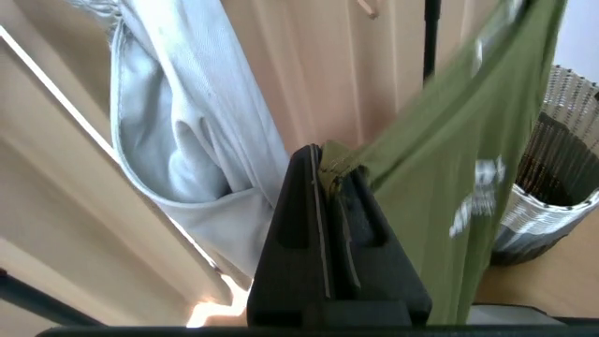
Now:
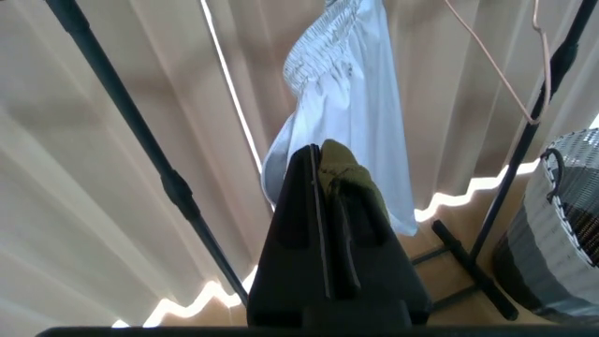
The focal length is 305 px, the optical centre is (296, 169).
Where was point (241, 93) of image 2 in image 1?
[71, 98]
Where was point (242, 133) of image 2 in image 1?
[100, 152]
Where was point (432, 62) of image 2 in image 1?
[311, 22]
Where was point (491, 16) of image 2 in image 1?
out of view
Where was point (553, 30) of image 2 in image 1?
out of view
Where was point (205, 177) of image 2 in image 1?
[70, 220]
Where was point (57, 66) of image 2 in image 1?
out of view
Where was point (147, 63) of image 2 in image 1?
out of view
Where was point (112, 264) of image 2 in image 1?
out of view
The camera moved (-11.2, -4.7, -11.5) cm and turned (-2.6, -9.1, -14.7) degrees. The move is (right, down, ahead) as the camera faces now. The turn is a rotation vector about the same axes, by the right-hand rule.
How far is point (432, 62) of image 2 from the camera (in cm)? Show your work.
Match in image 1: (311, 22)
Lens distortion: small
With the camera's turn undone = (311, 22) rotated by (2.6, 9.1, 14.7) degrees = (402, 15)
Disparity in y = 15 − 62 = -47 px
Pixels from centre = 15 − 169 = -154 px
Depth = (focal length × move down − pixels from centre × move ahead) / disparity = (305 × (-4.7) − (-154) × (-11.5)) / (-47) = (-1433.5 − 1771) / (-47) = -3204.5 / (-47) = 68.2 cm
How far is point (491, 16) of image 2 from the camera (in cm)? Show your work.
Match in image 1: out of view, so can't triangulate
Estimated depth ≈ 65.9 cm
